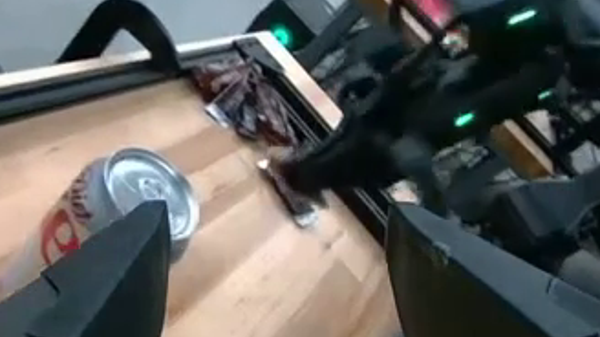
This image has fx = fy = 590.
Point x=449, y=83 lies at roughly 43.8 centimetres from the camera.
Between point x=257, y=10 and point x=352, y=83, the lens is nearest to point x=352, y=83.
Along the camera's viewing axis, point x=70, y=200 is 27.3 centimetres out.
